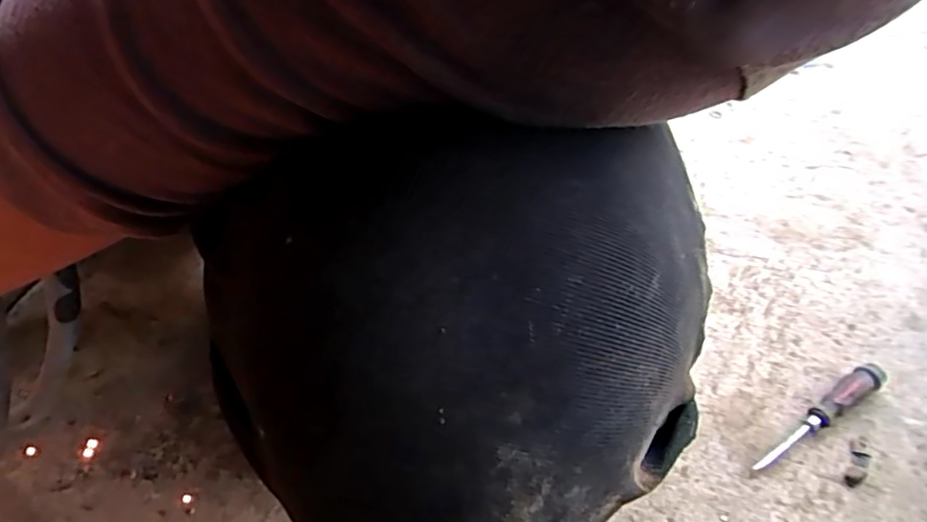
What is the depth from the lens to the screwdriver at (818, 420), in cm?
56.8
